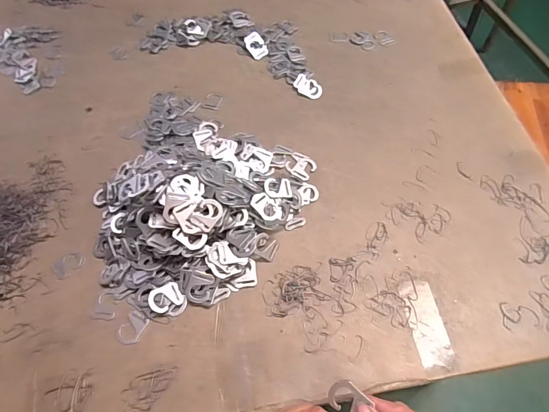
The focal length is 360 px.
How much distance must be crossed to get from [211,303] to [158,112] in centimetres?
39.0

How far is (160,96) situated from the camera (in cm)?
74.4

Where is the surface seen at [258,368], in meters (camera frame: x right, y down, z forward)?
(-0.021, 0.219, 0.485)

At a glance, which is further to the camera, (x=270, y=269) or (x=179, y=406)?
(x=270, y=269)

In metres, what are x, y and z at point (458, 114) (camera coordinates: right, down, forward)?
(0.345, -0.172, 0.673)

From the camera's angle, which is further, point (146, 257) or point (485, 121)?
point (485, 121)

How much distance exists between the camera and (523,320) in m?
0.49

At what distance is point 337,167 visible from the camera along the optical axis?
0.64 metres

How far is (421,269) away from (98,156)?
596 millimetres

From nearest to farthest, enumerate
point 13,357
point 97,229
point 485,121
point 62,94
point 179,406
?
point 179,406, point 13,357, point 97,229, point 485,121, point 62,94

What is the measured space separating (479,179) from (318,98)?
33.1 centimetres

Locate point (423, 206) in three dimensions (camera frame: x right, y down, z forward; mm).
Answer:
(247, 1, 590)

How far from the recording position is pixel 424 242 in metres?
0.56

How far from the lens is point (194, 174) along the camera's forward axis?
0.55 metres

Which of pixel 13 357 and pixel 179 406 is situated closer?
pixel 179 406

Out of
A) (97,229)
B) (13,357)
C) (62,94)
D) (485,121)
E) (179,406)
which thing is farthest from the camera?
(62,94)

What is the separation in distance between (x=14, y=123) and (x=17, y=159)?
9.0 centimetres

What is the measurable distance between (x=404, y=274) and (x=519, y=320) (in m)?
0.17

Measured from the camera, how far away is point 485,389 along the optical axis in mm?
1102

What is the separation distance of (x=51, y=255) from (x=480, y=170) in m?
0.72

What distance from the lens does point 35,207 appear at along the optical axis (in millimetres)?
628

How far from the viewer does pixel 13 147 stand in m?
0.69

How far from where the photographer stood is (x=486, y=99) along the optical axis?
68.2 centimetres
